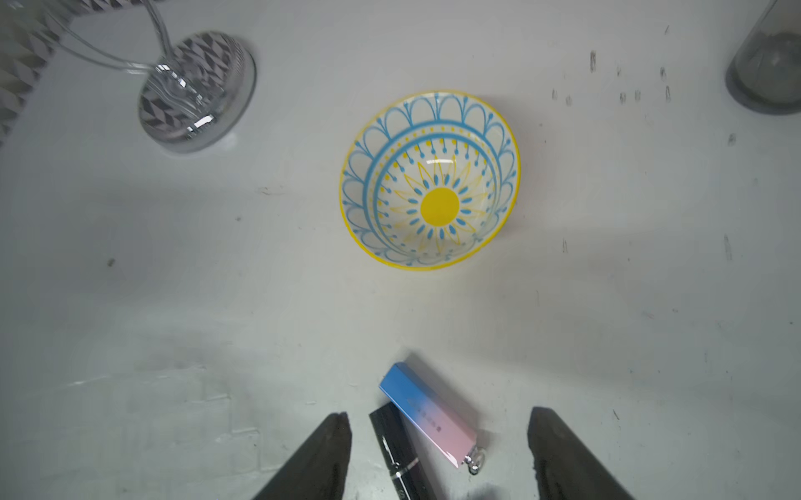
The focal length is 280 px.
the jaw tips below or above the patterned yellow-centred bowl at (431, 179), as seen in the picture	Below
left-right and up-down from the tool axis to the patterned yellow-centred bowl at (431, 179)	Right: 0.1 cm, then up: 4.4 cm
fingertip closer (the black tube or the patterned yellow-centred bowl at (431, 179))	The black tube
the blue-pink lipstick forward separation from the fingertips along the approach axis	6.1 cm
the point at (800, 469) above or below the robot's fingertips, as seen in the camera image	Below
